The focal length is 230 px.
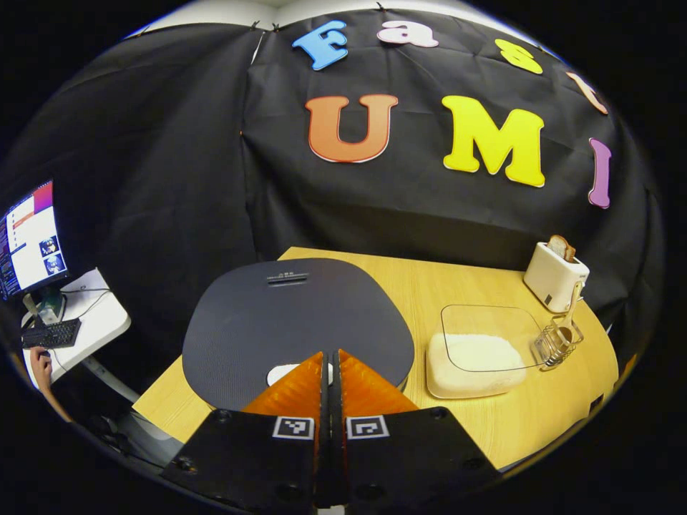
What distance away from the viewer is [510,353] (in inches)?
11.12

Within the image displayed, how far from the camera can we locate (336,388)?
3.95 inches

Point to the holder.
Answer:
(557,342)

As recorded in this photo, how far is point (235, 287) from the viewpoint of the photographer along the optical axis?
8.84 inches

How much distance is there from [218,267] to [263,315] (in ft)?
2.409

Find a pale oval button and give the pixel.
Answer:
(283, 373)

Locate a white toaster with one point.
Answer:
(555,275)

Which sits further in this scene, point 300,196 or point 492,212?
point 300,196

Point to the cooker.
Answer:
(296, 325)

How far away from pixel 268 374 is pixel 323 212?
0.661m

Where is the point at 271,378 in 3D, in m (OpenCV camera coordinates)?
(-0.050, 0.098, 0.134)

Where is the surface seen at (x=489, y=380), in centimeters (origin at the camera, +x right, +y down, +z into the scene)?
(19.1, 17.9, 20.6)

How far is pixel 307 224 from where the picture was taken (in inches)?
31.00

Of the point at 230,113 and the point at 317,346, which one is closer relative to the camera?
the point at 317,346

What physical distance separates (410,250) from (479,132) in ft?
1.597

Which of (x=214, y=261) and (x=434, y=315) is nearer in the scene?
(x=434, y=315)

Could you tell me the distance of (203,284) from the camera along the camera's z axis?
76.9 centimetres

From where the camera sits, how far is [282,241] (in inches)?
33.11

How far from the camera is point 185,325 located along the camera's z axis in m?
0.747

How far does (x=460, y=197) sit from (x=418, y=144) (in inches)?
8.34

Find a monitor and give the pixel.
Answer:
(26,239)

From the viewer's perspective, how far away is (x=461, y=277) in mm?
612

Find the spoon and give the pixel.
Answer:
(569, 309)
